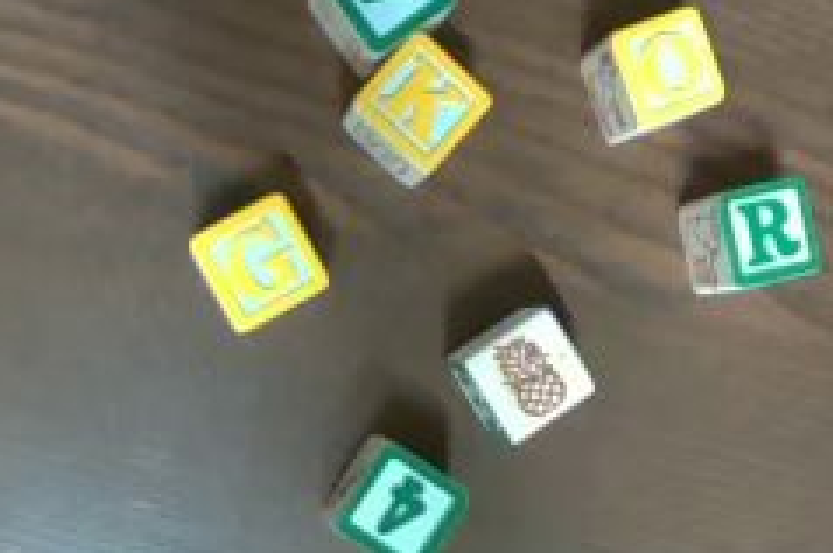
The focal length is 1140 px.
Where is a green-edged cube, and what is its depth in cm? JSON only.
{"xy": [393, 505], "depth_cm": 32.7}
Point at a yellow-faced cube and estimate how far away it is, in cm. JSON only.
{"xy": [253, 250], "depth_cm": 31.7}
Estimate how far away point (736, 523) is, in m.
0.379
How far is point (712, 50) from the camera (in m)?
0.371
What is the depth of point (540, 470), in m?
0.366
